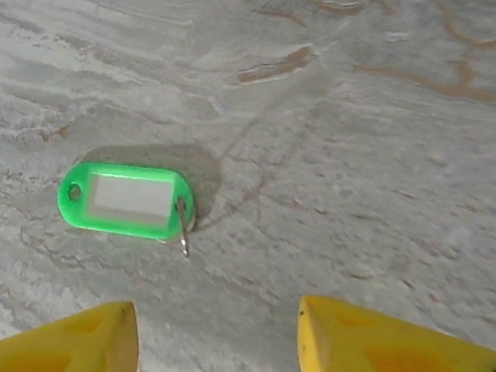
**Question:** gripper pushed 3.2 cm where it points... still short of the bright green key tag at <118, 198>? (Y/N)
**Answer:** Y

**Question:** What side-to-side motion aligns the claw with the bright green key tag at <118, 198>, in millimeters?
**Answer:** left: 31 mm

